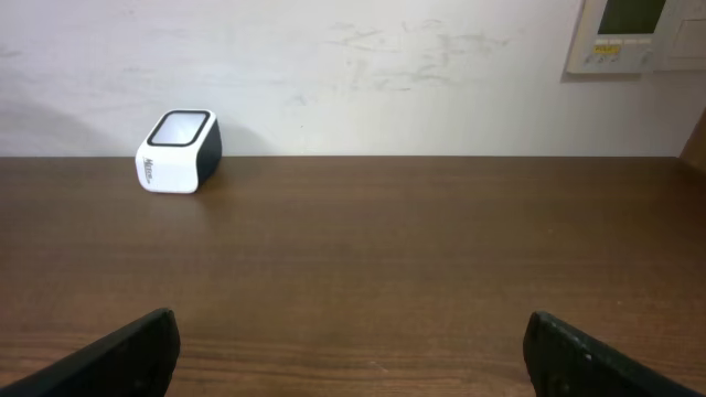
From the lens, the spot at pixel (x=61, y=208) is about 48.0 centimeters away.
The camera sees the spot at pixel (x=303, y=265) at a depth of 37.7 centimeters.
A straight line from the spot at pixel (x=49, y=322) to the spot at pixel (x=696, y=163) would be 91.8 centimeters long.
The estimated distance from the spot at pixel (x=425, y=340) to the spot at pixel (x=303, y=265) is 14.6 centimeters.
